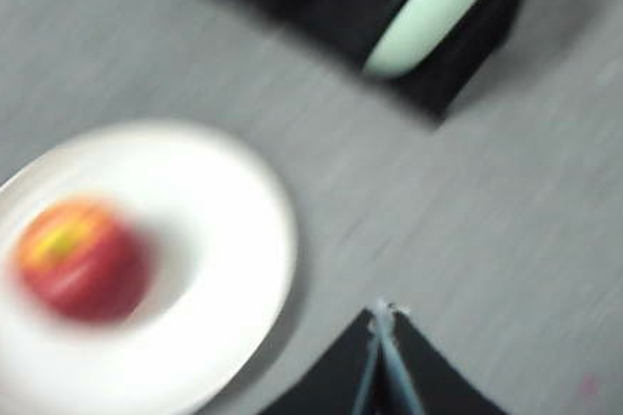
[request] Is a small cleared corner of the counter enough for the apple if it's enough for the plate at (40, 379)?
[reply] yes
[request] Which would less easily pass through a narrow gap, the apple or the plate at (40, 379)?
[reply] the plate
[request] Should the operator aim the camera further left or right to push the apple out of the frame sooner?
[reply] right
